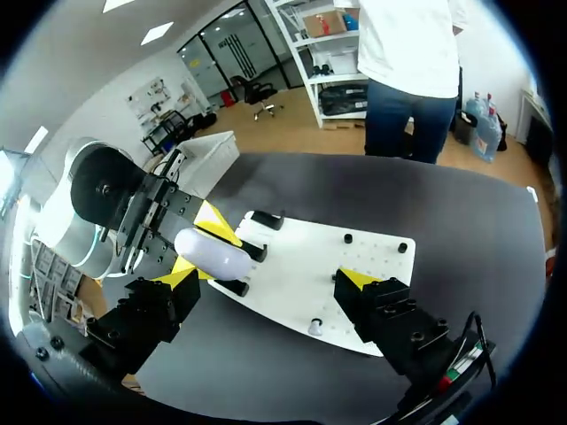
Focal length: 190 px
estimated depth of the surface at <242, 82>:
90.0 inches
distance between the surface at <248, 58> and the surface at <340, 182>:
173.4 inches
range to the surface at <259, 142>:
89.8 inches
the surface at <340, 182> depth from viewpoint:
13.1 inches
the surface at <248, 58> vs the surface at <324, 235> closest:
the surface at <324, 235>
